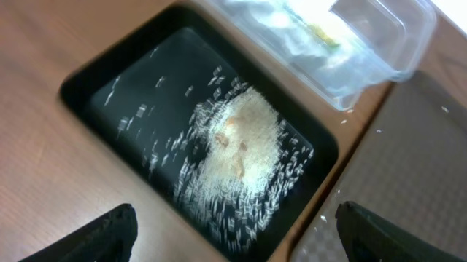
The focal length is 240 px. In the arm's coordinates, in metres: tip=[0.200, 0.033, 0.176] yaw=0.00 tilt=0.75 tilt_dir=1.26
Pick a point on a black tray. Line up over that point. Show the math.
Black tray: pixel (169, 55)
Where the gripper would land: (190, 199)
Offset right in the image ≈ -0.036 m
Offset up in the image ≈ 0.175 m
Image right, in the arm's axes = (cos(yaw), sin(yaw)) = (cos(0.00), sin(0.00)) = (1.000, 0.000)
Image up, in the arm's axes = (-sin(yaw), cos(yaw)) = (0.000, 1.000)
Move = offset right × image right + offset up × image up = -0.036 × (1.000, 0.000) + 0.175 × (0.000, 1.000) = (-0.036, 0.175) m
New position = tip + move = (0.200, 0.033) + (-0.036, 0.175) = (0.164, 0.208) m
Length of the move = √((-0.036)² + 0.175²) = 0.179 m
Lined up before moving (within 0.02 m)? 0.179 ≥ 0.02, so no
